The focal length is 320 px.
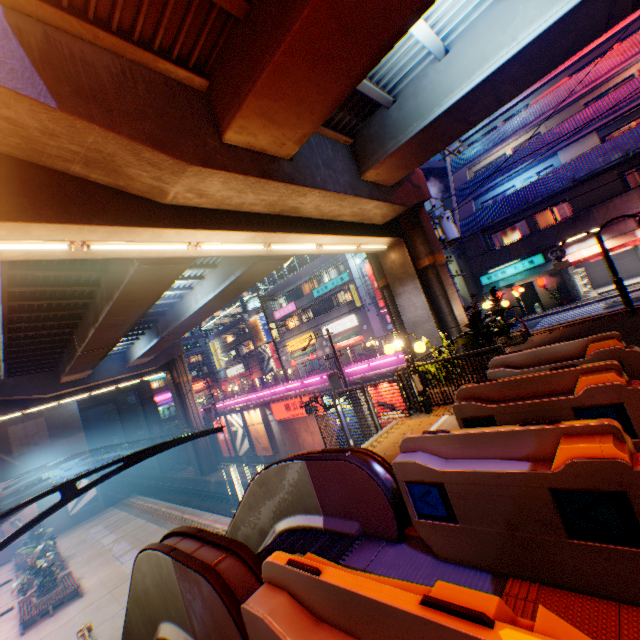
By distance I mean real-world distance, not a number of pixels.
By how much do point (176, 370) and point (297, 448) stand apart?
17946mm

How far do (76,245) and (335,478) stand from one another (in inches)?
271

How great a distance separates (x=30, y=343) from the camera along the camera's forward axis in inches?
836

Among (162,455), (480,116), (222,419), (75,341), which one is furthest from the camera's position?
(162,455)

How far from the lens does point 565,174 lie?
20.8 metres

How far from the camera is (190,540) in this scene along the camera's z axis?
11.7 ft

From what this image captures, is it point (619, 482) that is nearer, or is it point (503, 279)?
point (619, 482)

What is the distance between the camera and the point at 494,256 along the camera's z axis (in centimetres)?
2383

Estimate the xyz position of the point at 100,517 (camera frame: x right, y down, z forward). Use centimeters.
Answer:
(-2296, 2066, 3347)

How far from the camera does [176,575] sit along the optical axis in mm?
3258

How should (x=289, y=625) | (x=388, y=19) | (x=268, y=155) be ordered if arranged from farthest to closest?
(x=268, y=155), (x=388, y=19), (x=289, y=625)

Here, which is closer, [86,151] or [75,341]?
[86,151]

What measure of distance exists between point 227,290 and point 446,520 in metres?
17.5

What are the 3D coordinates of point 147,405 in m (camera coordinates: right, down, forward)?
(-24.86, 12.32, 46.12)

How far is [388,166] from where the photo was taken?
1105 centimetres

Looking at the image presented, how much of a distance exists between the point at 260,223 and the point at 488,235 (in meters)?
22.2

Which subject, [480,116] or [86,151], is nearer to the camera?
[86,151]

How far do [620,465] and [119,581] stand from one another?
25598mm

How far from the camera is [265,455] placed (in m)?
31.3

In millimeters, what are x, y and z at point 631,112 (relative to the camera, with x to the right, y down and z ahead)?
(19606, -13060, 20141)

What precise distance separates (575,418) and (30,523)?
1703 centimetres

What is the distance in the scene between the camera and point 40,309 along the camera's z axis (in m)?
16.6

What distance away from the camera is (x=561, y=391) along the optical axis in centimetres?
396
